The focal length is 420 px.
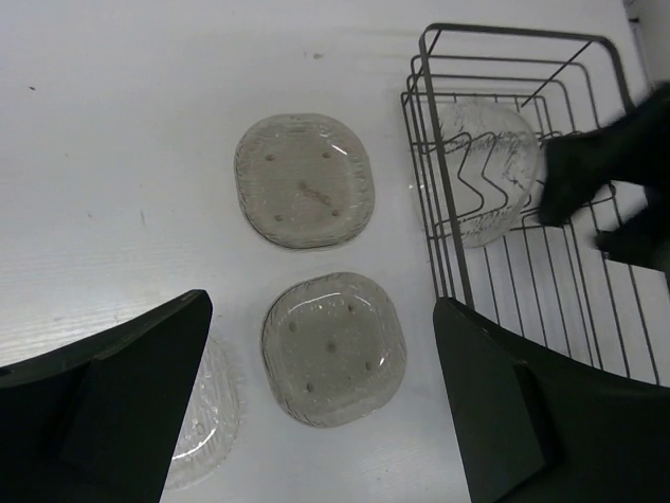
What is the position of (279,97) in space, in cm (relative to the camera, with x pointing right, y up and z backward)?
(-6.0, 16.7, -45.5)

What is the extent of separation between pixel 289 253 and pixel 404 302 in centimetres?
13.8

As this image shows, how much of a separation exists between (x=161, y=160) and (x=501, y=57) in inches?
17.88

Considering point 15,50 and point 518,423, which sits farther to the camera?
point 15,50

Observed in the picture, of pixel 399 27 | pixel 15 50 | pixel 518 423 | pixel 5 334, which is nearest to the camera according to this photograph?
pixel 518 423

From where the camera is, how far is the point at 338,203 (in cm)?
45.4

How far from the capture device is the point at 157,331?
0.357 ft

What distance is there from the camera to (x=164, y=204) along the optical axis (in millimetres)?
401

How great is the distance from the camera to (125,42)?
1.364ft

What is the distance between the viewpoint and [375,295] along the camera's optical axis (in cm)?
44.5

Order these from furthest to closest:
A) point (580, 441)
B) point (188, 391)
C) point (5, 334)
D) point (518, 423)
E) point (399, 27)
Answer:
point (399, 27) > point (5, 334) > point (188, 391) > point (518, 423) > point (580, 441)

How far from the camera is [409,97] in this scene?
1.621 feet

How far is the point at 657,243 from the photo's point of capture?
0.214 m

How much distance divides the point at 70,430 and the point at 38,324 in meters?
0.351

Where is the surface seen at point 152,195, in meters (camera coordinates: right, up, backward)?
(-0.175, 0.054, -0.400)

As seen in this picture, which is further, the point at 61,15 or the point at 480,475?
the point at 61,15

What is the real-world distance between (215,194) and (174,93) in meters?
0.112

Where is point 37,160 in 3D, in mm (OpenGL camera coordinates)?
(-270, 83, -375)

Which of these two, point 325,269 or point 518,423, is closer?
point 518,423

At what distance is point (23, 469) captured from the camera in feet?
0.214

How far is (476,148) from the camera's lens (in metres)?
0.427

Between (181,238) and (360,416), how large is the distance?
25.2 centimetres

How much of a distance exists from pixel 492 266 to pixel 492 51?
0.292 metres
